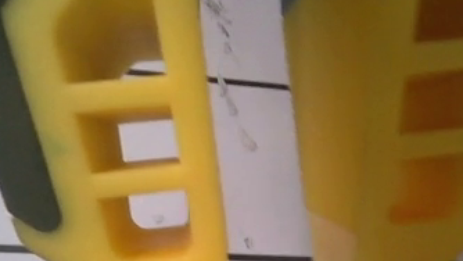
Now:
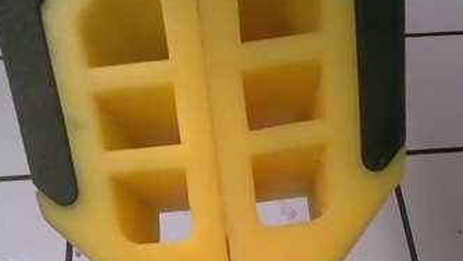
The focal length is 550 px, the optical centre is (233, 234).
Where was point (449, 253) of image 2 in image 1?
hidden
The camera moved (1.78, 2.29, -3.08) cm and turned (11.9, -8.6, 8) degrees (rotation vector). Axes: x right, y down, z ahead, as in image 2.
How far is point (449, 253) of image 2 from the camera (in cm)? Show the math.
In image 1: hidden, so can't triangulate
Depth ≈ 32.0 cm
